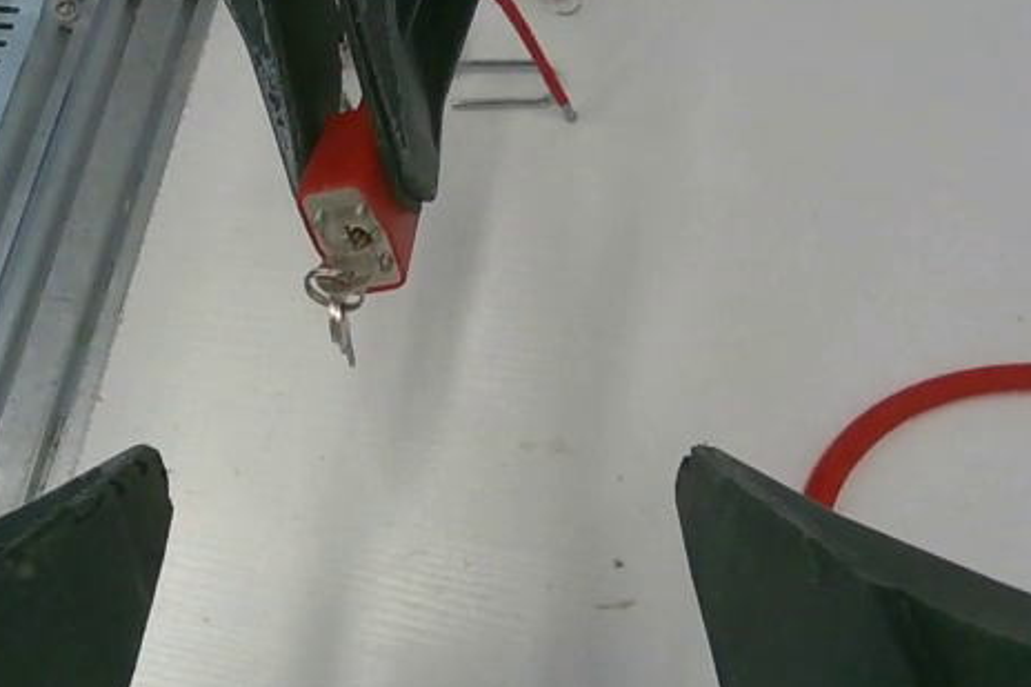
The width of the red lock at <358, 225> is two centimetres.
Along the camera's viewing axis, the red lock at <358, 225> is nineteen centimetres out.
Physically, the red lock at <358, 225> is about four centimetres in length.
